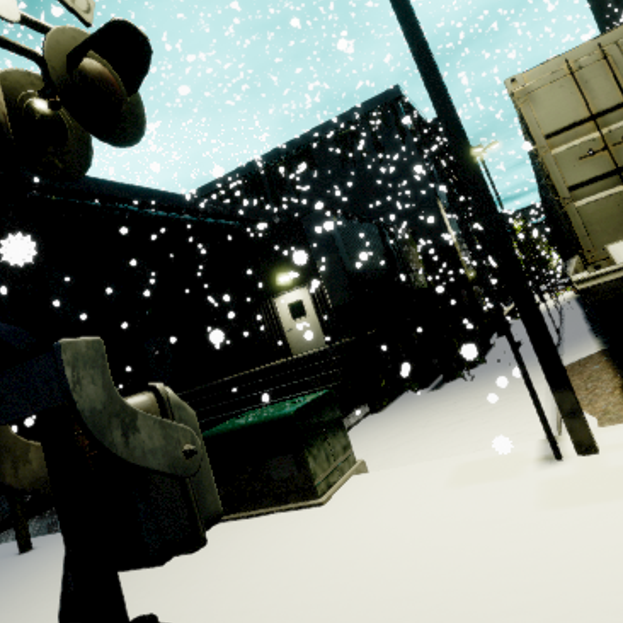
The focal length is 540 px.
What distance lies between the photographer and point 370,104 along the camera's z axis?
35.1m

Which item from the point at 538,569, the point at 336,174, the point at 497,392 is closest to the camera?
the point at 538,569

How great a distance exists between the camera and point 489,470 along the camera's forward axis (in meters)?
5.73

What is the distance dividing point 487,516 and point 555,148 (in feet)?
15.4

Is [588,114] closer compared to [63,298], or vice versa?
[588,114]

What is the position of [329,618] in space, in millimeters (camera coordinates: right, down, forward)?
(78, 1917, 3748)

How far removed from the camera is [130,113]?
3106mm

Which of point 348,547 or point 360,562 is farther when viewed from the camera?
point 348,547

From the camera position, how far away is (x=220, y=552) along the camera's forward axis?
5688mm

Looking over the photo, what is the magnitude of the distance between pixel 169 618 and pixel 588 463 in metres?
3.68

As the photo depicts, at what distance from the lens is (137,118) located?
3.16 metres

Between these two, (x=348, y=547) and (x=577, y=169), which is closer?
(x=348, y=547)

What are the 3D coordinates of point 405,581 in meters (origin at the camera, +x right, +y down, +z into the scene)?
(0.59, 1.75, 3.93)

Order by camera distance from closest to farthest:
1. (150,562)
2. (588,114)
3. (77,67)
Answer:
(150,562)
(77,67)
(588,114)

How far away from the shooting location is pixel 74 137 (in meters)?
3.27

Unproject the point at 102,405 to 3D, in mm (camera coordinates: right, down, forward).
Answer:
(-842, 365, 2148)

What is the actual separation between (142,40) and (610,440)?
5.31 metres

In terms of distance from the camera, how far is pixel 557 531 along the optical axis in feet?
13.2

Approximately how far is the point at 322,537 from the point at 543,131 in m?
5.46

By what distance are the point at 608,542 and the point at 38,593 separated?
5.69m

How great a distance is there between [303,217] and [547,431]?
16.6m

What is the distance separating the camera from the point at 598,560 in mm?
3504

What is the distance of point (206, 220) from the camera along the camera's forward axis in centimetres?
2636
